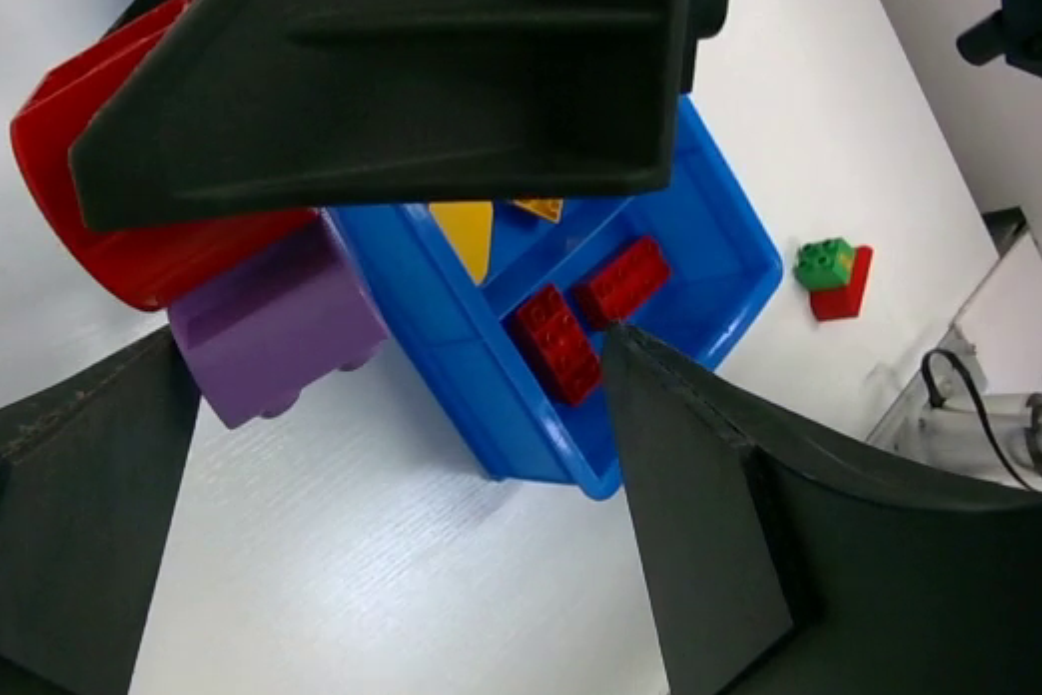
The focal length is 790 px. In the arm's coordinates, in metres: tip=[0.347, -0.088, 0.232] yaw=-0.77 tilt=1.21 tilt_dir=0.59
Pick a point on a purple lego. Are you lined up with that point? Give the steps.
Purple lego: at (288, 318)
Where the gripper would land if lowered vertically: (171, 419)
Error right in the image ≈ -0.027 m (measured in the arm's xy plane; from this camera angle, the point appears right of the landing spot)
Error up in the image ≈ 0.000 m
Image right, in the arm's axes = (cos(yaw), sin(yaw)) = (cos(-0.77), sin(-0.77)) = (0.718, -0.696)
Image up, in the arm's axes = (-sin(yaw), cos(yaw)) = (0.696, 0.718)
Move = error right · image right + error up · image up = -0.027 · (0.718, -0.696) + 0.000 · (0.696, 0.718) = (-0.019, 0.019) m
New position = tip + move = (0.347, -0.088) + (-0.019, 0.019) = (0.328, -0.069) m
Distance to move = √((-0.019)² + 0.019²) = 0.027 m
Lined up (within 0.02 m)? 0.027 ≥ 0.02, so no
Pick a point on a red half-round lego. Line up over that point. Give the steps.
Red half-round lego: at (150, 264)
Where the gripper would land if lowered vertically: (171, 419)
Error right in the image ≈ -0.047 m
Error up in the image ≈ 0.007 m
Image right, in the arm's axes = (cos(yaw), sin(yaw)) = (cos(-0.77), sin(-0.77)) = (0.718, -0.696)
Image up, in the arm's axes = (-sin(yaw), cos(yaw)) = (0.696, 0.718)
Move = error right · image right + error up · image up = -0.047 · (0.718, -0.696) + 0.007 · (0.696, 0.718) = (-0.029, 0.038) m
New position = tip + move = (0.347, -0.088) + (-0.029, 0.038) = (0.318, -0.050) m
Distance to move = √((-0.029)² + 0.038²) = 0.048 m
Lined up to begin with (within 0.02 m)? 0.048 ≥ 0.02, so no
